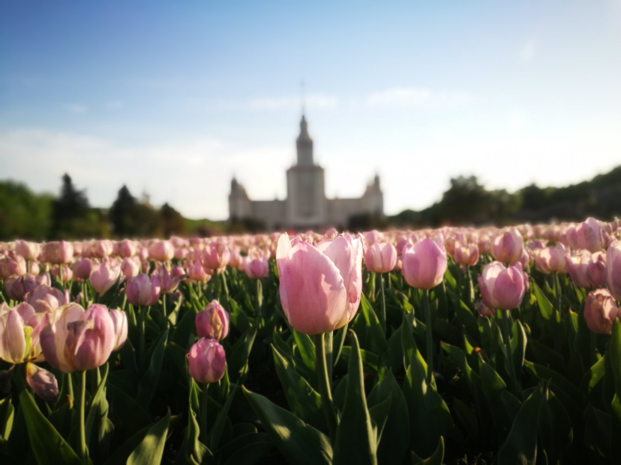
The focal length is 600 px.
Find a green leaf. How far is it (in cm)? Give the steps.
Pixel: (424, 408)
Edge pixels: (415, 349), (431, 452)
Size in the image = √((431 − 415)² + (452 − 349)²) = 104 px
Real size ≈ 10.1 cm
Distance from the camera = focal length × real size / size in the image = 600 × 10.1 / 104 = 58.3 cm
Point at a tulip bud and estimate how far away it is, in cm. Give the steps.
Pixel: (423, 264)
Edge pixels: (422, 288), (426, 237)
Size in the image = √((426 − 422)² + (288 − 237)²) = 51 px
Real size ≈ 5.5 cm
Distance from the camera = focal length × real size / size in the image = 600 × 5.5 / 51 = 64.7 cm
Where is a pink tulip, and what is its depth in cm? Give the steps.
Pixel: (319, 282)
Edge pixels: (315, 333), (323, 240)
Size in the image = √((323 − 315)² + (333 − 240)²) = 93 px
Real size ≈ 6.9 cm
Distance from the camera = focal length × real size / size in the image = 600 × 6.9 / 93 = 44.5 cm
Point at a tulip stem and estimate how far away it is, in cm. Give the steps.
Pixel: (324, 385)
Edge pixels: (317, 335), (332, 443)
Size in the image = √((332 − 317)² + (443 − 335)²) = 109 px
Real size ≈ 8.3 cm
Distance from the camera = focal length × real size / size in the image = 600 × 8.3 / 109 = 45.7 cm
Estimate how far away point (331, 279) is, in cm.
43.8
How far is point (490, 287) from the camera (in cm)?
70.2
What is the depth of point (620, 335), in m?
0.560
